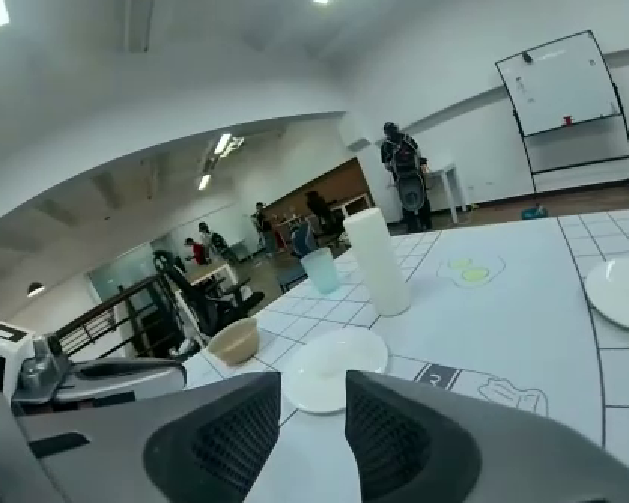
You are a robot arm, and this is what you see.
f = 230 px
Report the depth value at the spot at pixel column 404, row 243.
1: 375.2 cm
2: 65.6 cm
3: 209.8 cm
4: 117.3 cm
2

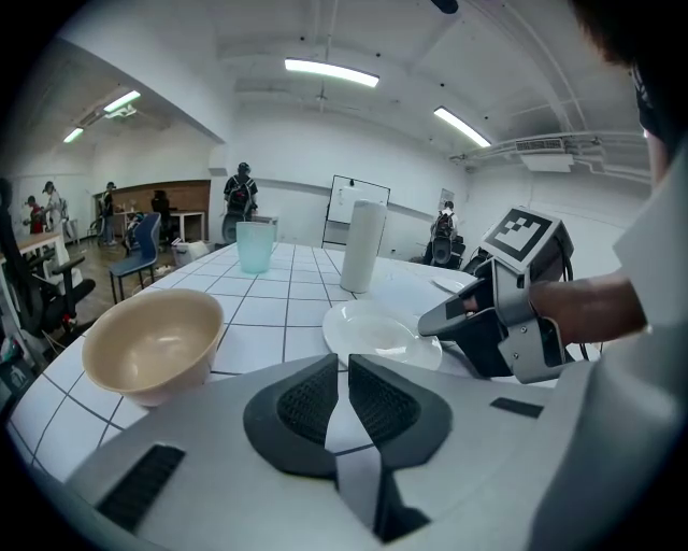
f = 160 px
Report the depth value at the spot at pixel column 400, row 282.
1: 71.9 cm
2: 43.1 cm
2

